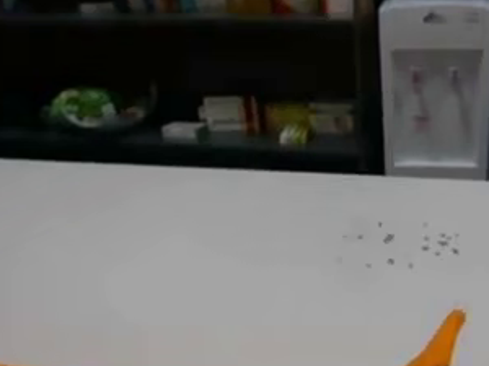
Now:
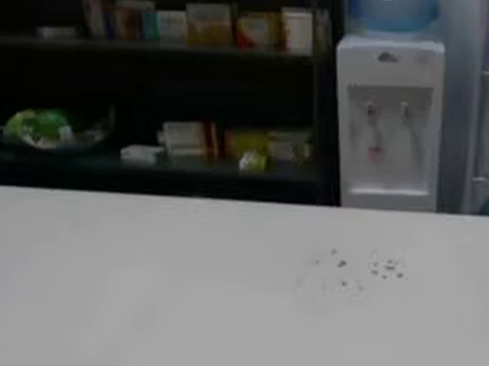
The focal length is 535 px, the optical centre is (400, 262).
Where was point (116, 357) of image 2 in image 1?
[131, 345]
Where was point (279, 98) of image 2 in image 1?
[320, 68]
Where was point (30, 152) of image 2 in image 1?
[75, 130]
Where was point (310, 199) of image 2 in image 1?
[352, 170]
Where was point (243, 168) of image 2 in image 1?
[284, 142]
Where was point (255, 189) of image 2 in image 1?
[295, 163]
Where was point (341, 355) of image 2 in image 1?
[388, 345]
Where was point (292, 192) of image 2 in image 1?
[335, 167]
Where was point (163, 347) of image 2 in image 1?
[184, 334]
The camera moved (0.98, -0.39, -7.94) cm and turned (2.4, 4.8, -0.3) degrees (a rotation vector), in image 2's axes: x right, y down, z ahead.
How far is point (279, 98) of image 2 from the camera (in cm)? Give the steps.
Same point in image 1: (320, 68)
Lens distortion: small
Without the rotation = (320, 68) rotated by (-2.4, -4.8, 0.3) degrees = (276, 90)
Disparity in y = 90 − 98 = -8 px, too small to triangulate
Depth ≈ 186.7 cm
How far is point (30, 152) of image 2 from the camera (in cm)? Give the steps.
Same point in image 1: (75, 130)
Lens distortion: too large to triangulate
Depth ≈ 179.3 cm
